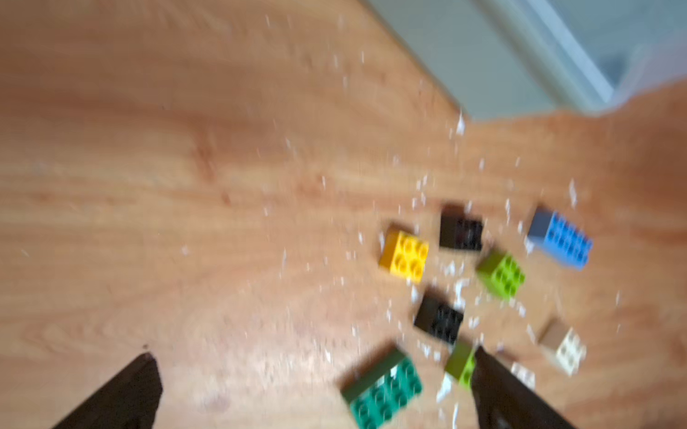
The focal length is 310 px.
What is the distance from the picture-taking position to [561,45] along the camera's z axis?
20.4 centimetres

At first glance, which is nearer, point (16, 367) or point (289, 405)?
point (16, 367)

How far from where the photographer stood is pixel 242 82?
0.235 metres

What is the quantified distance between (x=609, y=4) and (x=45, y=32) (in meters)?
0.351

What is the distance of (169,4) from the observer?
0.690ft

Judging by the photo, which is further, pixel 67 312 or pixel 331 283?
pixel 331 283

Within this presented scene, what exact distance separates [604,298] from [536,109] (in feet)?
0.957

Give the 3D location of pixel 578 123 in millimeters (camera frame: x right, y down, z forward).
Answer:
(282, -105, 404)

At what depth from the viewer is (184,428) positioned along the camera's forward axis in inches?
8.78

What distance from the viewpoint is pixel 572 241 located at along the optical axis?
36.5 cm

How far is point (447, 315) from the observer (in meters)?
0.295

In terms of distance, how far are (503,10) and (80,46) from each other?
28.0cm

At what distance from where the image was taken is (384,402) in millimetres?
267

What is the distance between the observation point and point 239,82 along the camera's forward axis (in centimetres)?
23.4

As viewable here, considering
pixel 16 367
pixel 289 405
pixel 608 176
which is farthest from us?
pixel 608 176

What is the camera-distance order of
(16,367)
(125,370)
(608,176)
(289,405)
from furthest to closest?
(608,176) > (289,405) > (16,367) > (125,370)

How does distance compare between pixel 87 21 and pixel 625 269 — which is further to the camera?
pixel 625 269

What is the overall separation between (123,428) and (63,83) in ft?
0.704

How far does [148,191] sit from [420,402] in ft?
0.966

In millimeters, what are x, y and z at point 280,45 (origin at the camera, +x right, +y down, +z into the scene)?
(-53, -133, 247)

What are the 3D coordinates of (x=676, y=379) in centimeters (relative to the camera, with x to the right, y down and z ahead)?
(44.5, 20.7, 48.7)

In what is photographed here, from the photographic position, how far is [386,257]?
28.4 centimetres

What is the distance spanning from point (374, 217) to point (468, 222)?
89mm
